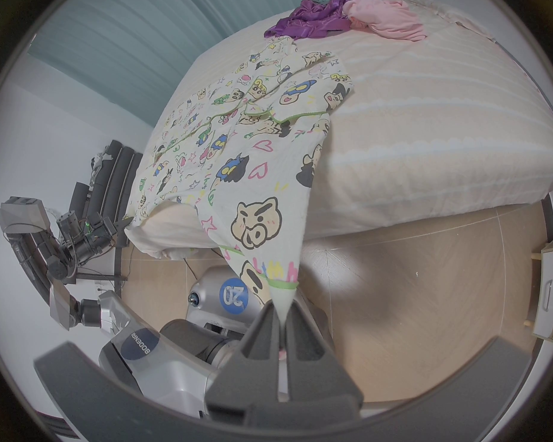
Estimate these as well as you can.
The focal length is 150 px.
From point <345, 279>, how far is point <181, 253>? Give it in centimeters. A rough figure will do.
69 centimeters
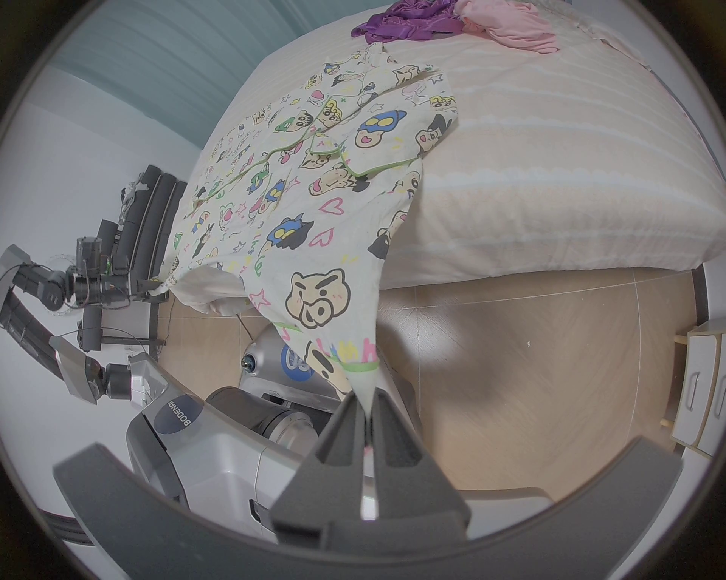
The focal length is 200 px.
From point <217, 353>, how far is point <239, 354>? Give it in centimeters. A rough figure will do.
21 centimeters
